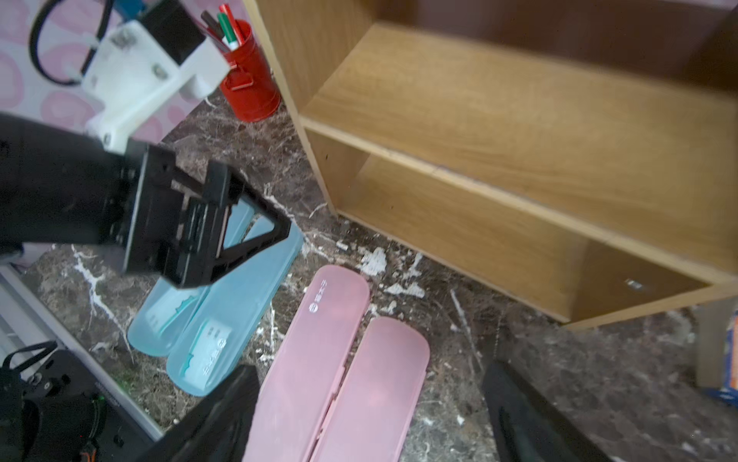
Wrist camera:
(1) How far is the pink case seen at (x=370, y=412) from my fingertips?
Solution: Around 20.5 centimetres, I'd say.
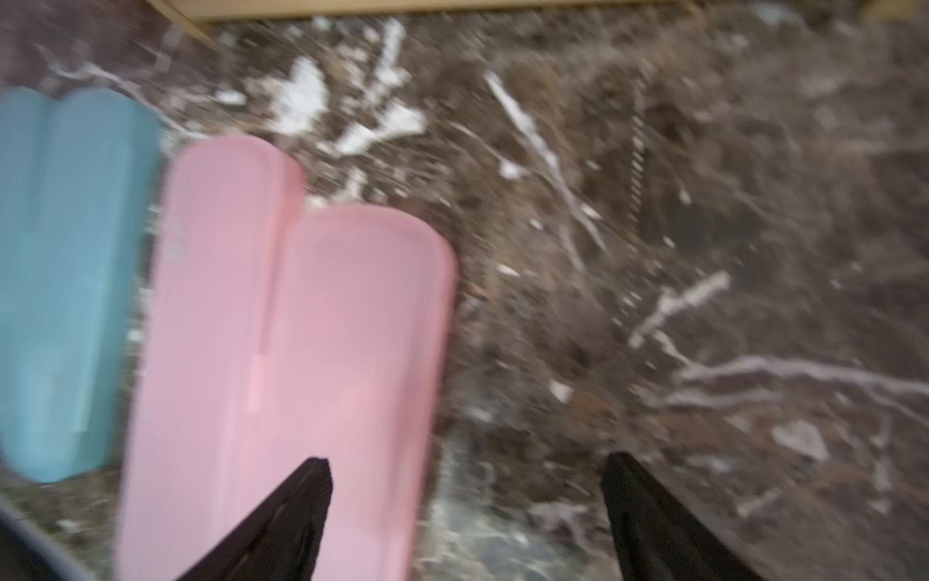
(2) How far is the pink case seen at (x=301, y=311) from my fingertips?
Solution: Around 8.9 centimetres, I'd say.
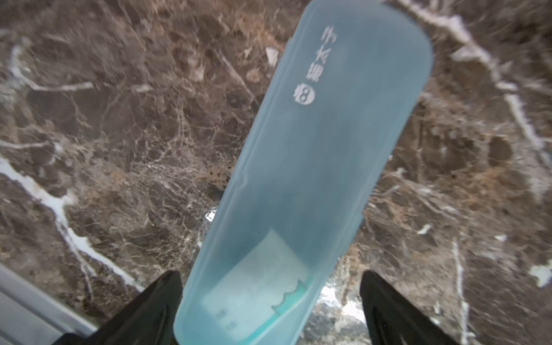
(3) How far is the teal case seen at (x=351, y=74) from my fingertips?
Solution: Around 10.8 centimetres, I'd say.
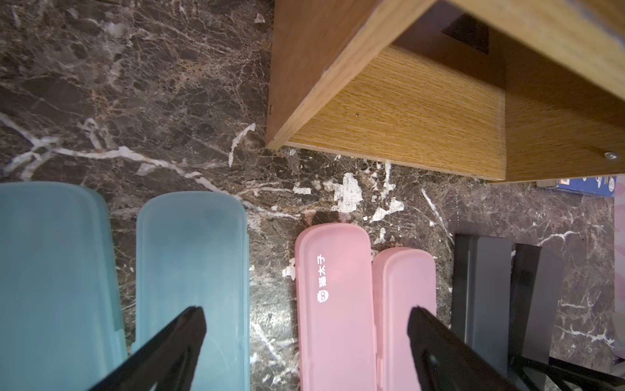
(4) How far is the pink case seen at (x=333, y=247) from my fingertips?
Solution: Around 10.7 centimetres, I'd say.
